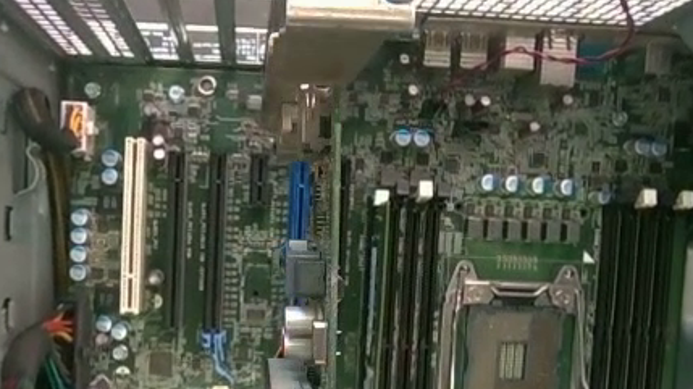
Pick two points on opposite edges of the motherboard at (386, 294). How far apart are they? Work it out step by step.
Actual size ≈ 31.1 cm
Edges: (71, 273), (673, 314)
Size in pixels = √((673 − 71)² + (314 − 273)²) = 603 px
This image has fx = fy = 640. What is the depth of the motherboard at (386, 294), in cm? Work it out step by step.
Distance from the camera = focal length × actual size ÷ size in pixels = 640 × 31.1 ÷ 603 = 33.0 cm
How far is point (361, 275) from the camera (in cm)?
32.7
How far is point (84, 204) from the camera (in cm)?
31.9
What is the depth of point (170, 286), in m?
0.32
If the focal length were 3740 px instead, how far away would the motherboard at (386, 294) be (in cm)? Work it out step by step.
Distance from the camera = focal length × actual size ÷ size in pixels = 3740 × 31.1 ÷ 603 = 192.9 cm
